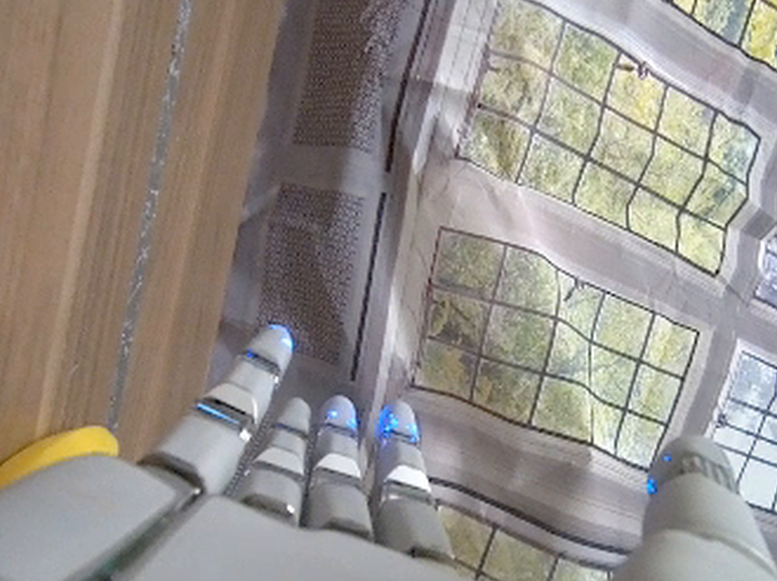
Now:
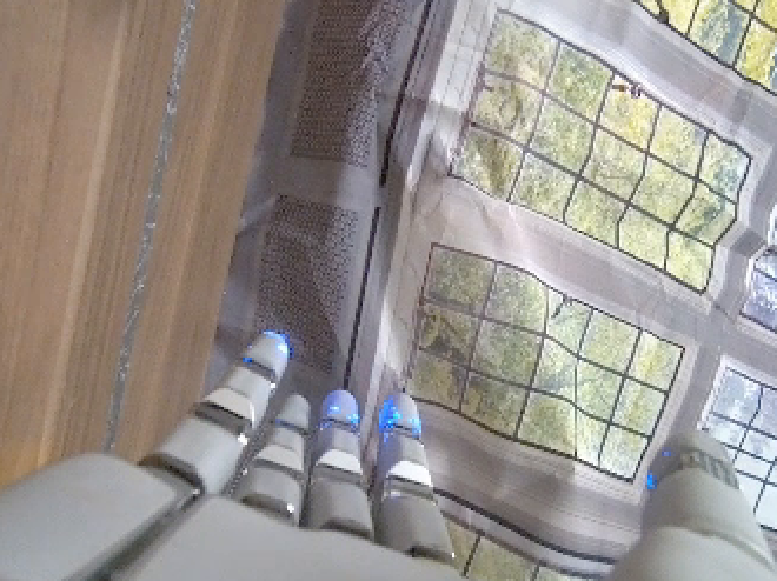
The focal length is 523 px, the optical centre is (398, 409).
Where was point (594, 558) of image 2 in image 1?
[612, 549]
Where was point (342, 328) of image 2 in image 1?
[349, 317]
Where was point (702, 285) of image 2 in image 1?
[715, 268]
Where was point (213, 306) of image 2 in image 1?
[216, 299]
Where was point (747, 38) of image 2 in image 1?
[752, 18]
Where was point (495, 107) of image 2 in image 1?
[501, 88]
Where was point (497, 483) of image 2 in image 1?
[511, 474]
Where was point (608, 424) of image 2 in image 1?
[623, 411]
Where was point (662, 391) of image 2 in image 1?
[678, 377]
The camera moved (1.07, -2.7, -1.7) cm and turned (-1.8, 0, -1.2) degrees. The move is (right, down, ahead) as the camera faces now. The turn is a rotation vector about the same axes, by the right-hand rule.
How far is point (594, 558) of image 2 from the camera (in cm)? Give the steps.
Same point in image 1: (612, 549)
Lens distortion: small, but non-square pixels can throw off triangulation
Depth ≈ 59.7 cm
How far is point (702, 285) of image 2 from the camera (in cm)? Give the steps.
Same point in image 1: (715, 268)
Lens distortion: small, but non-square pixels can throw off triangulation
Depth ≈ 61.8 cm
